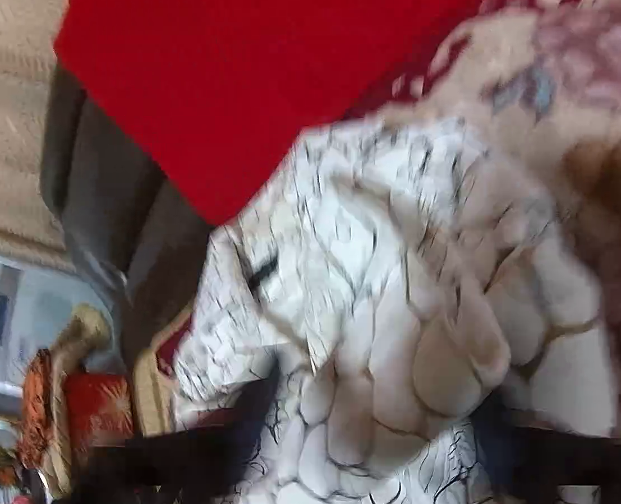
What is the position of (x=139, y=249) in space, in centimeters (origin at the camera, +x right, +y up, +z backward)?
(-35.5, 0.7, -65.0)

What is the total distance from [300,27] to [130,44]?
0.880 feet

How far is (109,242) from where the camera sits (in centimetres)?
73.5

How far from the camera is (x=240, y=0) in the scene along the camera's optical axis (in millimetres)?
317

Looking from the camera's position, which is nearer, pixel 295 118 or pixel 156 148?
pixel 295 118

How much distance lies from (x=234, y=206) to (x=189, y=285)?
0.245 metres

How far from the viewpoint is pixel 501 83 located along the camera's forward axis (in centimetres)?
15.6

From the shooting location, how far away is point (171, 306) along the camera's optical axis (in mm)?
708

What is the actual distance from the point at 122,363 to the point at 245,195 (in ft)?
2.415

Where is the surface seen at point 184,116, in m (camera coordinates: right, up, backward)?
(-0.175, 0.179, -0.418)

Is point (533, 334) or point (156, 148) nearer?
point (533, 334)

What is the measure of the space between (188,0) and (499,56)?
1.255 ft

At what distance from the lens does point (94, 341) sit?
2.686 ft

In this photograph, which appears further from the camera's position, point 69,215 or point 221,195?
point 69,215

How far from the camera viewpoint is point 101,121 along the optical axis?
1.632 feet

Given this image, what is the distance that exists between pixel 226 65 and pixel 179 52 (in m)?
0.080

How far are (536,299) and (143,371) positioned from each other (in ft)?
2.891

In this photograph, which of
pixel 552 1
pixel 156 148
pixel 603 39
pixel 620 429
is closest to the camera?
pixel 620 429

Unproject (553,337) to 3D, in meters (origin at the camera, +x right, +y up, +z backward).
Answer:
(0.066, -0.024, -0.076)

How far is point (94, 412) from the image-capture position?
0.664 metres

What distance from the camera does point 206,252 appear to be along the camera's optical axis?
55.6 cm

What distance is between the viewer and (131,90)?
42.2 centimetres

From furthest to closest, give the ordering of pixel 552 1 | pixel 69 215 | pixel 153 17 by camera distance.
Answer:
pixel 69 215
pixel 153 17
pixel 552 1
